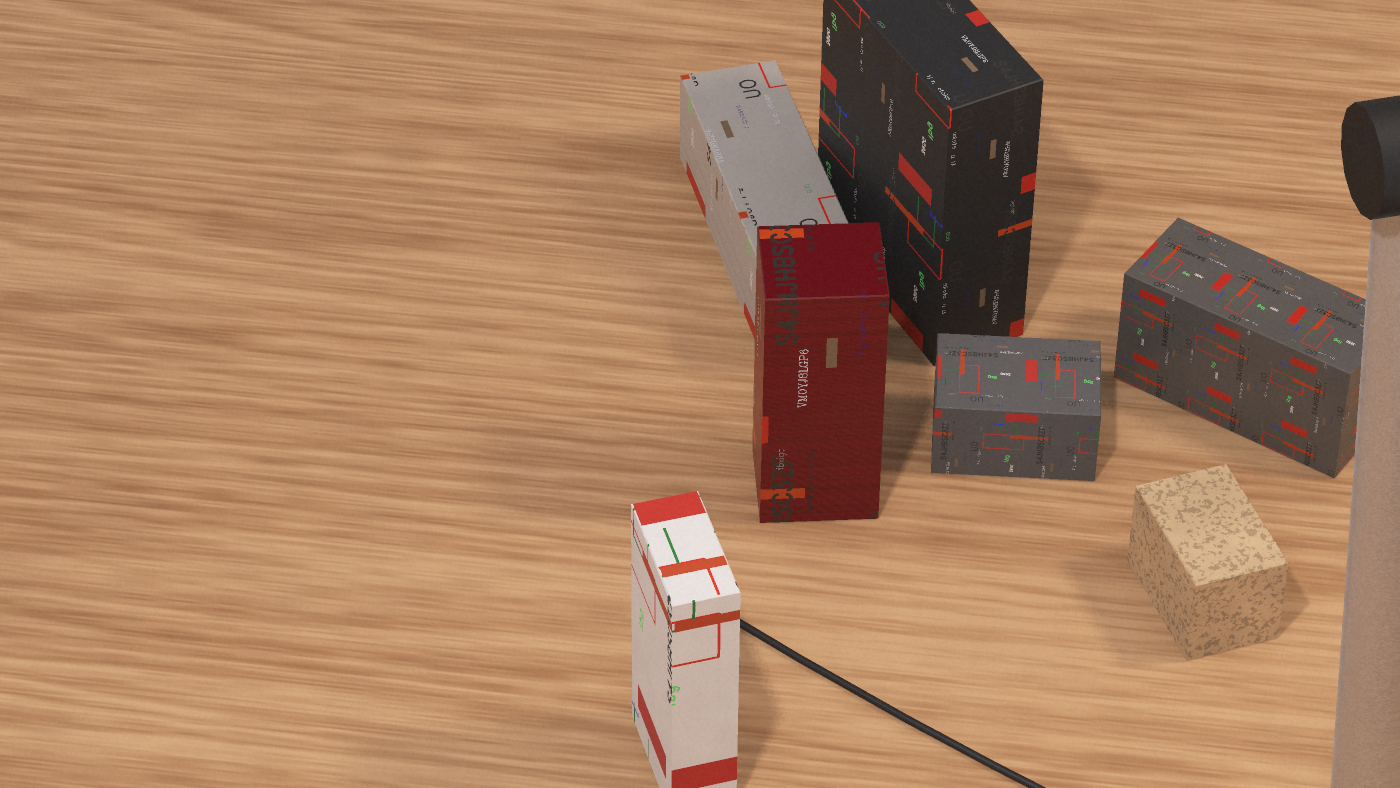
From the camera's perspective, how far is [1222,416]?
2.573 m

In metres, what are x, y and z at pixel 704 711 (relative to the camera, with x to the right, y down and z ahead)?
(0.002, 0.175, 2.286)

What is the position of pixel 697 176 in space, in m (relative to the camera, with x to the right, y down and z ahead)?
(-0.002, -0.143, 2.721)

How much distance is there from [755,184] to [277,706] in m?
0.483

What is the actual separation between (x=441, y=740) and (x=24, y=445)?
1.189 feet

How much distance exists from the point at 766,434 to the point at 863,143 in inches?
9.44

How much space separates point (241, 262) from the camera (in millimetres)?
2687

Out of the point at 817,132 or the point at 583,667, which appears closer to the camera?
the point at 583,667

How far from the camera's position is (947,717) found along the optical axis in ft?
7.870

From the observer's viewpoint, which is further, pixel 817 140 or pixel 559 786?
pixel 817 140

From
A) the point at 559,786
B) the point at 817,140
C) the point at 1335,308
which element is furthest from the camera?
the point at 817,140

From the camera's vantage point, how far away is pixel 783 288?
94.39 inches

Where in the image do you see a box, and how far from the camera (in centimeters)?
(819, 371), 243.1 centimeters

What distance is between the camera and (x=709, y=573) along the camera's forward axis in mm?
2240

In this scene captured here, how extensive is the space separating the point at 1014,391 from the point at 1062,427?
36 millimetres

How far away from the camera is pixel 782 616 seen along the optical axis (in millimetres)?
2457

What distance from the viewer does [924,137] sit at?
252.1 cm

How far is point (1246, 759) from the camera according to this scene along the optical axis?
7.797ft
